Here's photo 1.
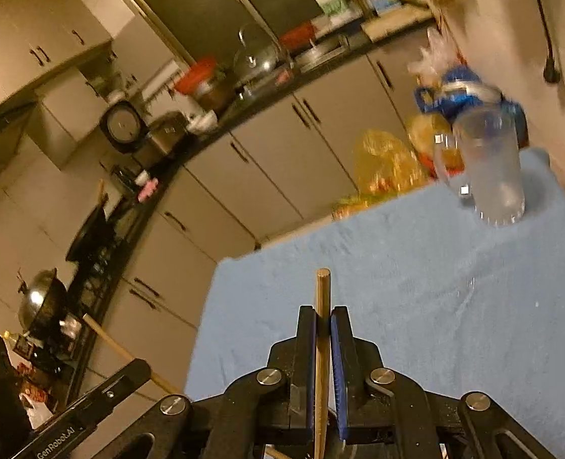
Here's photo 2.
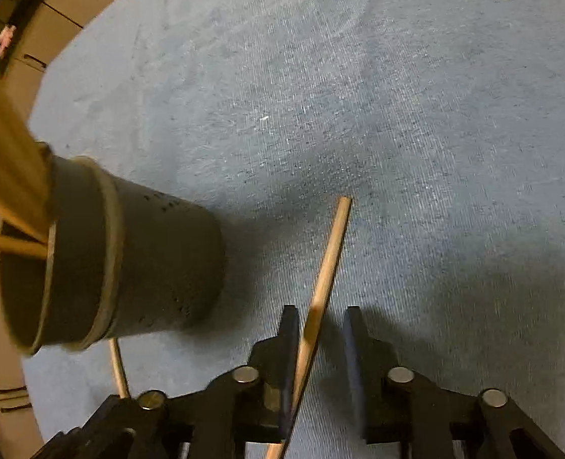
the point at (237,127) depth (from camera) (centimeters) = 18
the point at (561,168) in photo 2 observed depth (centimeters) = 11
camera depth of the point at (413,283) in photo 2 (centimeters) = 13
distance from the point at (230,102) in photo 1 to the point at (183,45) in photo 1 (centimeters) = 57
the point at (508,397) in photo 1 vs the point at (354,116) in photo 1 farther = point at (354,116) in photo 1
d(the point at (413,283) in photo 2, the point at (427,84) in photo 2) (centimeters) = 10
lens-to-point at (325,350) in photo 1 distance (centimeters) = 12
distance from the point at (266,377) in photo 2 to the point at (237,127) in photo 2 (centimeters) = 14
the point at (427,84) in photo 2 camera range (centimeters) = 14
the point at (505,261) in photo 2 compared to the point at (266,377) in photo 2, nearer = point at (266,377) in photo 2
